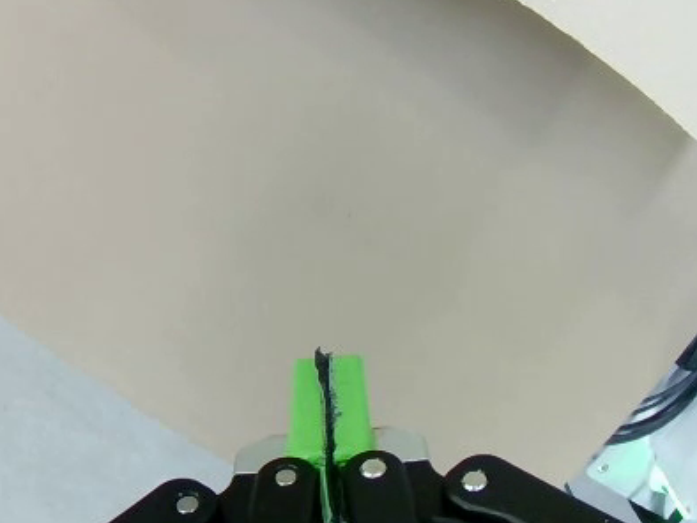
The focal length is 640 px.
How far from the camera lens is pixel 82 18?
0.348m

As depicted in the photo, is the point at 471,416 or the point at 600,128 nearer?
the point at 600,128

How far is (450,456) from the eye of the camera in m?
0.434

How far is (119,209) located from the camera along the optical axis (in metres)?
0.389

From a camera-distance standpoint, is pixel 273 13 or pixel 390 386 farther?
pixel 390 386

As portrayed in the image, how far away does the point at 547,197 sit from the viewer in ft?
1.214

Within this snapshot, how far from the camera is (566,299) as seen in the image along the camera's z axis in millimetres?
391

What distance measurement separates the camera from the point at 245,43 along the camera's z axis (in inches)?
13.77

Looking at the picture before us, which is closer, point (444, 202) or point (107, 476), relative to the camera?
point (444, 202)

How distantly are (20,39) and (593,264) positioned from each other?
15.39 inches

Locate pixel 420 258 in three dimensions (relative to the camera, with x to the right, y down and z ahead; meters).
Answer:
(0.044, -0.001, 0.388)

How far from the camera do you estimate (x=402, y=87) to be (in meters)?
0.354

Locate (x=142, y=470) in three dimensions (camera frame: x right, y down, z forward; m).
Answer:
(-0.517, 0.551, 1.536)

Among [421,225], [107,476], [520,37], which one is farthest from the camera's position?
[107,476]

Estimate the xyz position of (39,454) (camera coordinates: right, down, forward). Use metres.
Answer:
(-0.826, 0.548, 1.557)

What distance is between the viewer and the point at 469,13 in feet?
1.107

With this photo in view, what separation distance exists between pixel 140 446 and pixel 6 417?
40.2 cm

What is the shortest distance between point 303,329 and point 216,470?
123.9cm

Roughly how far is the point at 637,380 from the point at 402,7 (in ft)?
0.947

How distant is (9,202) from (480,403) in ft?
1.141

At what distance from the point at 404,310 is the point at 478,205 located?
8.0cm

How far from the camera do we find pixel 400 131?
36.3 centimetres

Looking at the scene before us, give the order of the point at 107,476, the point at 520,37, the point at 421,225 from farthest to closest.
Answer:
the point at 107,476 > the point at 421,225 > the point at 520,37
